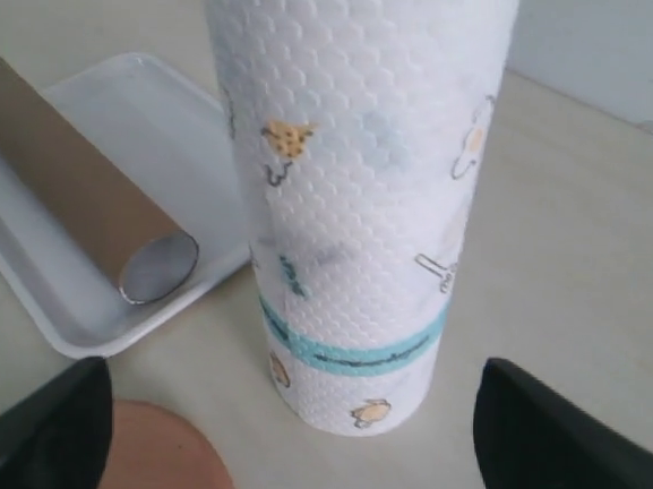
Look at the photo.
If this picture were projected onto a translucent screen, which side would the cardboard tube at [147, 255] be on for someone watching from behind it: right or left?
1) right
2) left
1) right
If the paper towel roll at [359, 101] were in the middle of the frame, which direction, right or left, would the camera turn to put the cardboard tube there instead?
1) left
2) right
1) left
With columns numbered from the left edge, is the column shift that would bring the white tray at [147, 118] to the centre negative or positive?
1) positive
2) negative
1) positive
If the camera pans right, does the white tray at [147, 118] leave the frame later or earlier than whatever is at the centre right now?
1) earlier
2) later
1) earlier
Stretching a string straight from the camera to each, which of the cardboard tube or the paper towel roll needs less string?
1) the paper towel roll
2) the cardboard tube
1) the paper towel roll
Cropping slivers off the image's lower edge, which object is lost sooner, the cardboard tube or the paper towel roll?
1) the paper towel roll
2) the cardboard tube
2) the cardboard tube
